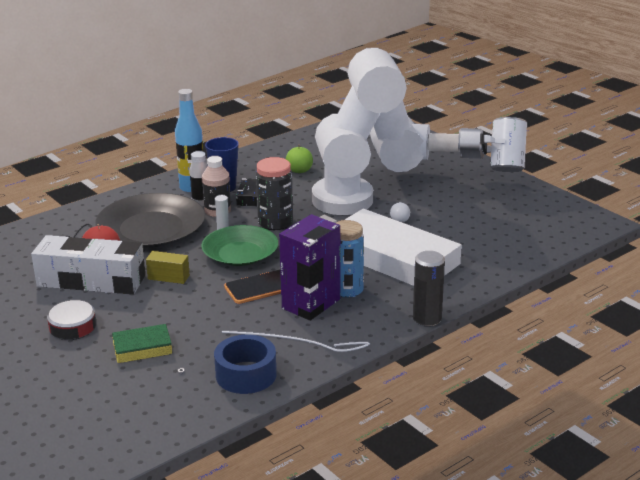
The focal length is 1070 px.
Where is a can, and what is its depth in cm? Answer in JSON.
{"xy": [512, 146], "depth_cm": 231.5}
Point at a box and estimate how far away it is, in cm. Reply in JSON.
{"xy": [89, 264], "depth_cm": 202.3}
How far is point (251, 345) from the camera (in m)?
1.832
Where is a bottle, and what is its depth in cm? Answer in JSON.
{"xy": [187, 138], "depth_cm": 234.7}
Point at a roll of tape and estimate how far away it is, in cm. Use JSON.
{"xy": [245, 374], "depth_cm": 175.3}
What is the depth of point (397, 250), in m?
2.085
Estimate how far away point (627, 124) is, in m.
4.891
